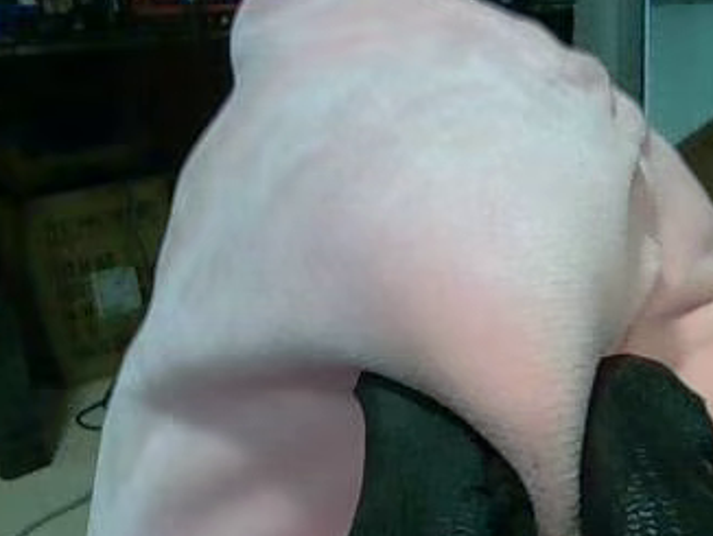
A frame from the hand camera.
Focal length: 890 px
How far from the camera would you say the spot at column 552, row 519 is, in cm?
6.7 cm

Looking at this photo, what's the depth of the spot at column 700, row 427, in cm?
6.8 cm

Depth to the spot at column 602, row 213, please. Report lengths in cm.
8.8 cm

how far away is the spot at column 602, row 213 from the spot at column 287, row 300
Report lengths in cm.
3.7 cm

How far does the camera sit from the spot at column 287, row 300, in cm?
10.3 cm

